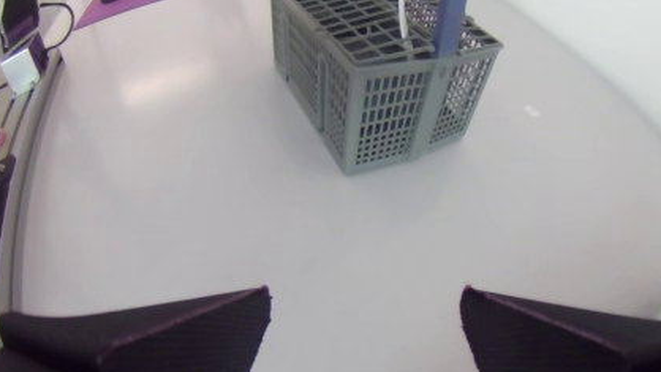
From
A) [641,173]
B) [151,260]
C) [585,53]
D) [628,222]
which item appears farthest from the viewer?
[585,53]

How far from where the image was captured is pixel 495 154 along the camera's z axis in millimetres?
352

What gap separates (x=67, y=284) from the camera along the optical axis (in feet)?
0.82

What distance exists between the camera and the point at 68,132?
372 millimetres

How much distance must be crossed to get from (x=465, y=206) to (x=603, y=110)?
34.7cm

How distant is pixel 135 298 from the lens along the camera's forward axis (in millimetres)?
248

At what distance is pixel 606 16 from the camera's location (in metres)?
0.46

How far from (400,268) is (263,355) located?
12.3cm

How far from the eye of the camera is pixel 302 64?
0.34 m

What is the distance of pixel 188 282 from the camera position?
0.26m

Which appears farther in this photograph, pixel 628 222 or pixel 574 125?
pixel 574 125

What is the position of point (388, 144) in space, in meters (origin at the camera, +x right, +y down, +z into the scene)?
(0.050, -0.036, 0.311)

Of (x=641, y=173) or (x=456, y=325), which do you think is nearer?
(x=456, y=325)

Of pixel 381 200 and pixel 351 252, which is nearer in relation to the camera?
pixel 351 252

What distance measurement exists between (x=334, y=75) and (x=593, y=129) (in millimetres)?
377

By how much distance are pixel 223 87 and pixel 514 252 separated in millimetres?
364

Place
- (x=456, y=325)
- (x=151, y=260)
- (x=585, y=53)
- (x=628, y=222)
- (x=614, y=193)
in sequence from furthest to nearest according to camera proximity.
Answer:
1. (x=585, y=53)
2. (x=614, y=193)
3. (x=628, y=222)
4. (x=151, y=260)
5. (x=456, y=325)

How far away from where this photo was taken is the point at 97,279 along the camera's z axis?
0.837ft

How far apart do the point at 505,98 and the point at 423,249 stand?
26.1cm

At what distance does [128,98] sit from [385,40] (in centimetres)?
33.7

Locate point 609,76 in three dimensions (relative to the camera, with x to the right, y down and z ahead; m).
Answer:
(0.504, -0.212, 0.493)

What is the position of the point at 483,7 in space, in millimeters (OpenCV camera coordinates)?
(300, -371, 622)

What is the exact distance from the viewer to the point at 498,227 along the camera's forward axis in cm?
29.4
